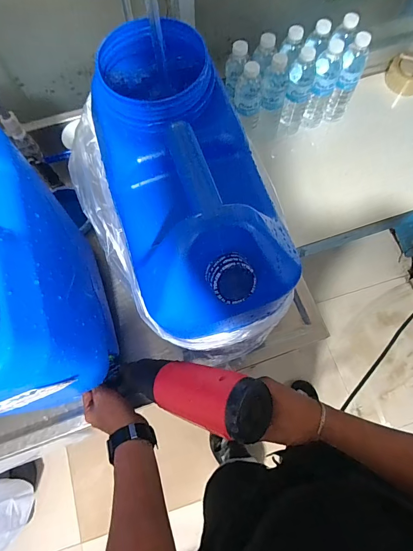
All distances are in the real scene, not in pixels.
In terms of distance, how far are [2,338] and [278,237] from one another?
0.849 feet

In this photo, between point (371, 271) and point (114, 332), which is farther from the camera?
point (371, 271)

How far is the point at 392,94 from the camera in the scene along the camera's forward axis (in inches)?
36.96

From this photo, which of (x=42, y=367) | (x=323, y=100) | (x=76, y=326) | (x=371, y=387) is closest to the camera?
(x=42, y=367)

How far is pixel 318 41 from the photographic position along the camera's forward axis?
745mm

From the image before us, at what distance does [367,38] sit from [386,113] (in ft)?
0.97

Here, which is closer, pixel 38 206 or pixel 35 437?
pixel 38 206

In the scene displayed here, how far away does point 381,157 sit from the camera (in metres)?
0.83

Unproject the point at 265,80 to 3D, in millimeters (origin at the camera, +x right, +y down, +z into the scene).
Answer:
(126, -419, 723)

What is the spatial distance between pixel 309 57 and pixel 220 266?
0.65 m

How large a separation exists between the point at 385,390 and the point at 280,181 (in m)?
1.07

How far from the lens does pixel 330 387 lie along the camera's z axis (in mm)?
1440

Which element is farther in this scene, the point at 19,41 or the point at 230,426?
the point at 19,41

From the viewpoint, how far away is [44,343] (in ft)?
1.05

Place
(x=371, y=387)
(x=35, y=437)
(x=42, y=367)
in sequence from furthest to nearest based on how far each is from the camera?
(x=371, y=387) > (x=35, y=437) > (x=42, y=367)

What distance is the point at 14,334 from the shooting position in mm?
292

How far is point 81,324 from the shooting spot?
0.43m

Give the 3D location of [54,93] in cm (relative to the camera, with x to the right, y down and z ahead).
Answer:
(-33.4, -39.9, 74.0)

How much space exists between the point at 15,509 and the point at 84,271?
0.97m

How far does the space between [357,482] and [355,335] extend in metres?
1.12

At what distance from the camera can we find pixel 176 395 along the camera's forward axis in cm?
43.0

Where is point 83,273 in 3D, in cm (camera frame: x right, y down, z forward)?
(-18.6, -0.3, 50.7)

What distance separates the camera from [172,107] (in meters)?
0.34
